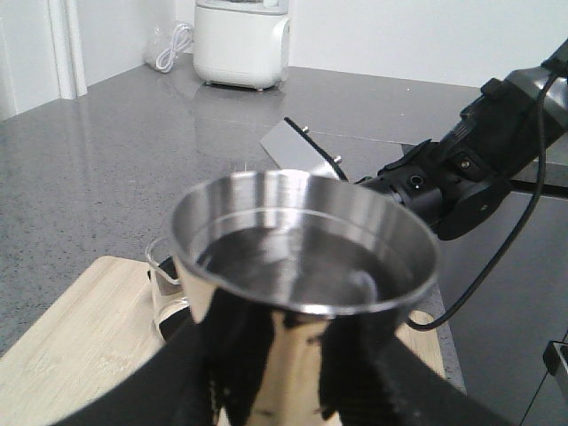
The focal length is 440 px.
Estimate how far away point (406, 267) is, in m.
0.099
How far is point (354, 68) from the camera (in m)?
1.286
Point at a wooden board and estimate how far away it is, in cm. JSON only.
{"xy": [95, 336], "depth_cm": 29.3}
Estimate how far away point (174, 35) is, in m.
1.087
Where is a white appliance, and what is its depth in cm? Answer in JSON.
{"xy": [241, 35], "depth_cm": 92.1}
